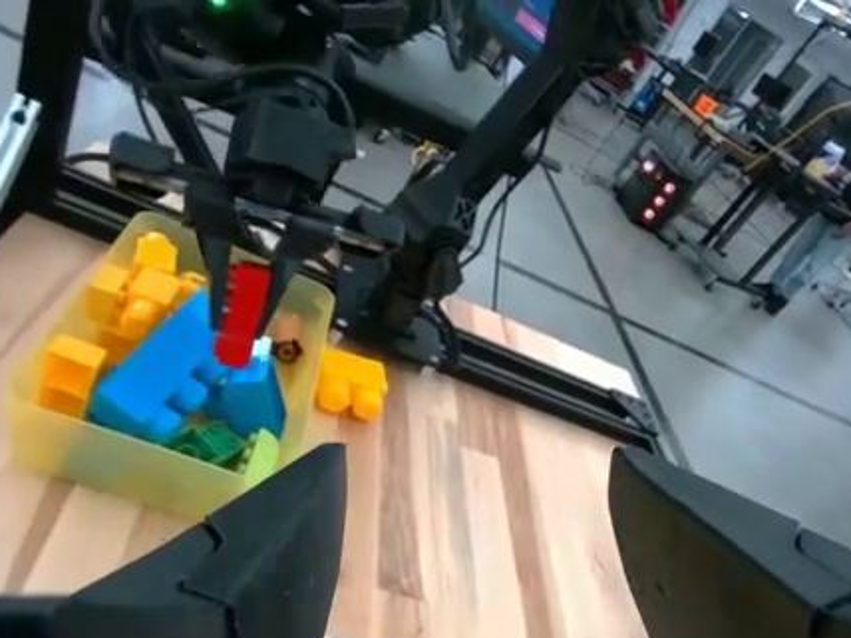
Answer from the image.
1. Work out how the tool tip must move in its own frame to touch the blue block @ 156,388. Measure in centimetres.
Left: 19.1 cm, down: 11.7 cm, forward: 31.1 cm
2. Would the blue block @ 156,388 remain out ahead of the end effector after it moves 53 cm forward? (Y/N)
N
